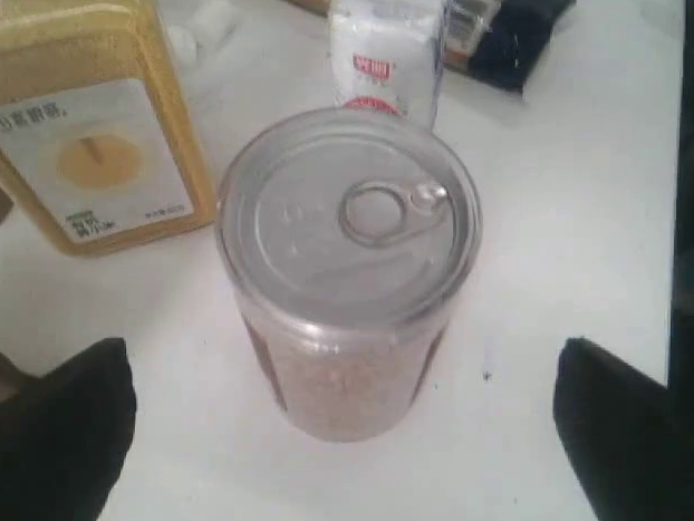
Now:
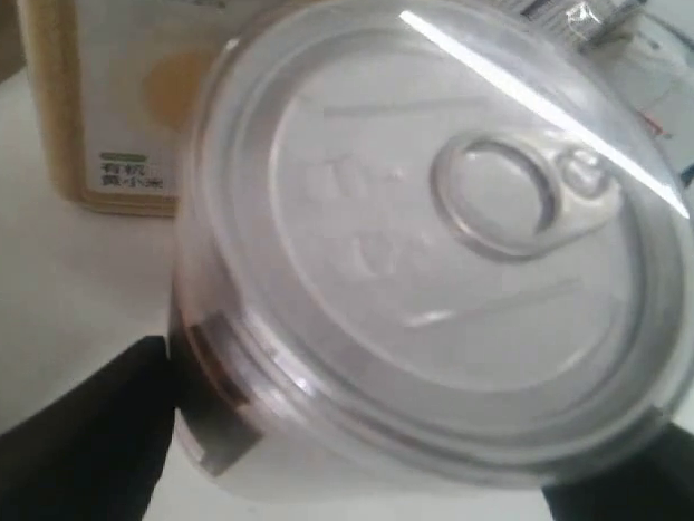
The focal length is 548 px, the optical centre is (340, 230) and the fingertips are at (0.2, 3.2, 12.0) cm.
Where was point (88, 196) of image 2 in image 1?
[77, 248]
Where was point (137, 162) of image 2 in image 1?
[89, 215]
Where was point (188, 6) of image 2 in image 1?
[49, 122]
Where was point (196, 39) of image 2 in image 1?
[68, 135]
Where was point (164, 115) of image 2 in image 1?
[87, 182]
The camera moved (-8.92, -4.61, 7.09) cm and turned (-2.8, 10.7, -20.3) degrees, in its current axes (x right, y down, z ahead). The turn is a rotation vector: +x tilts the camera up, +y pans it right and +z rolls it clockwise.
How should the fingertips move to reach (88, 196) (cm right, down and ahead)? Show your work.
Same point in image 1: (77, 248)
Lens distortion: small
Without the rotation = (77, 248) rotated by (2.8, -10.7, 20.3) degrees = (-45, 99)
Parallax in x = -45 - 88 = -133 px
Pixels from centre = -45 - 340 = -385 px
Depth = (focal length · move right - pixels from centre · move ahead) / parallax = (548 · (-8.92) - (-385) · 7.09) / (-133) = (-4888.16 - (-2729.65)) / (-133) = -2158.51 / (-133) = 16.2 cm
Right of the camera = (x - centre x) · depth / focal length = (88 - 340) · 16.2 / 548 = -7.4 cm
Down from the camera = (y - centre y) · depth / focal length = (196 - 230) · 16.2 / 548 = -1.0 cm
From the fingertips = (right, down, depth) - fingertips = (-7.4, -1.0, 16.2) - (0.2, 3.2, 12.0) = (-7.6, -4.2, 4.2) cm
If I closed now, would that point be between the fingertips? no
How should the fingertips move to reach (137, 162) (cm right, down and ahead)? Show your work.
Same point in image 1: (89, 215)
Lens distortion: small
Without the rotation = (89, 215) rotated by (2.8, -10.7, 20.3) degrees = (-19, 70)
Parallax in x = -19 - 137 = -156 px
Pixels from centre = -19 - 340 = -359 px
Depth = (focal length · move right - pixels from centre · move ahead) / parallax = (548 · (-8.92) - (-359) · 7.09) / (-156) = (-4888.16 - (-2545.31)) / (-156) = -2342.85 / (-156) = 15.0 cm
Right of the camera = (x - centre x) · depth / focal length = (137 - 340) · 15.0 / 548 = -5.6 cm
Down from the camera = (y - centre y) · depth / focal length = (162 - 230) · 15.0 / 548 = -1.9 cm
From the fingertips = (right, down, depth) - fingertips = (-5.6, -1.9, 15.0) - (0.2, 3.2, 12.0) = (-5.8, -5.1, 3.0) cm
If I closed now, would that point be between the fingertips? no
